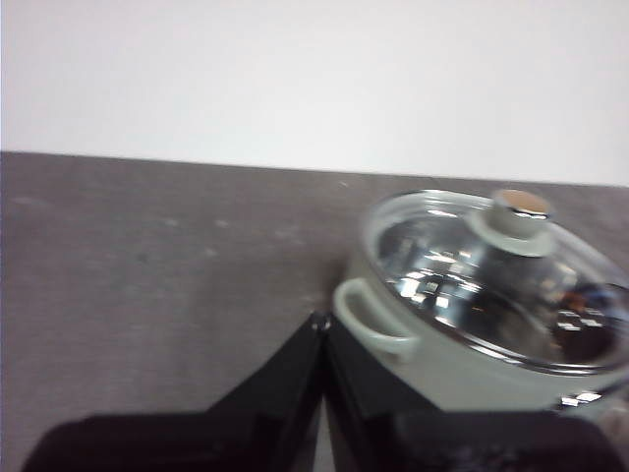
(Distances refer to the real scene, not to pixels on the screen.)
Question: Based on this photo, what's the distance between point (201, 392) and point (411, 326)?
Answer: 19.2 centimeters

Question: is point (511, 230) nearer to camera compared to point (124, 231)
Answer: Yes

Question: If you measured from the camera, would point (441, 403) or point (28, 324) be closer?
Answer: Point (441, 403)

